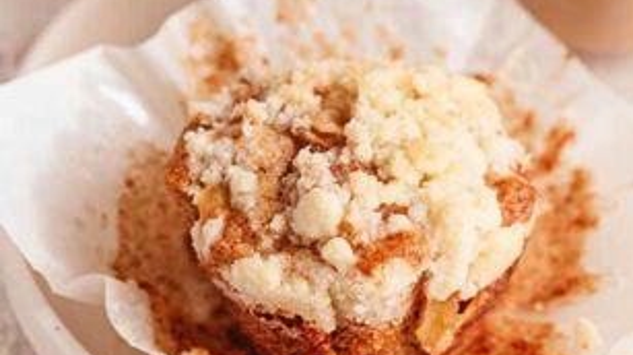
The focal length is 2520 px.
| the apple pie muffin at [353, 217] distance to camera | 502 millimeters |
